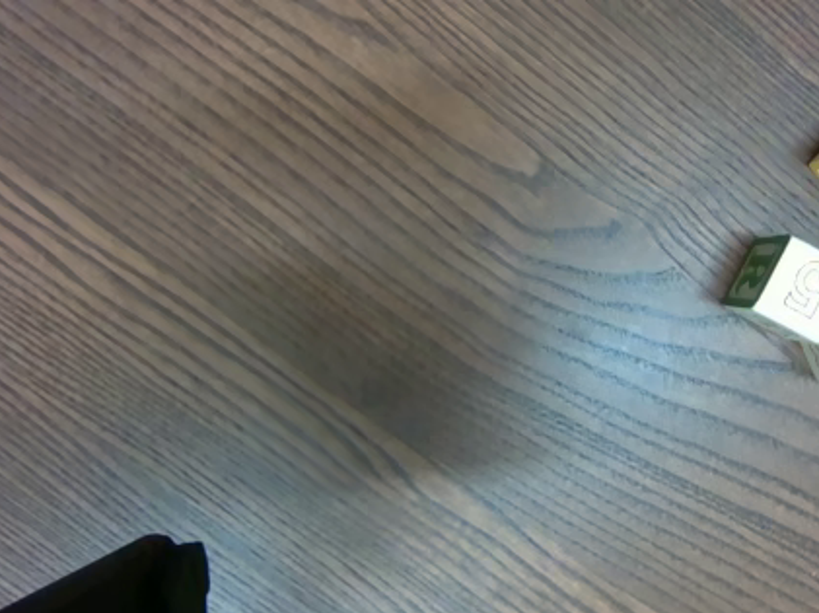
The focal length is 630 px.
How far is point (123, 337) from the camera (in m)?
0.244
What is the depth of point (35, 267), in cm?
23.9
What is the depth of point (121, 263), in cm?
24.1
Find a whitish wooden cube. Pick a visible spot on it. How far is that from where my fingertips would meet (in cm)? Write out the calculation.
Where the fingertips would meet: pixel (488, 575), depth ≈ 9.5 cm
Whitish wooden cube: pixel (792, 288), depth ≈ 22.6 cm
Forward = object depth - fingertip depth = 22.6 - 9.5 = 13.1 cm
Right of the fingertips ≈ 10.8 cm
Down from the fingertips ≈ -5.6 cm
Straight-line distance = sqrt(forward^2 + right^2 + down^2) = sqrt(13.1^2 + 10.8^2 + (-5.6)^2) = 17.9 cm
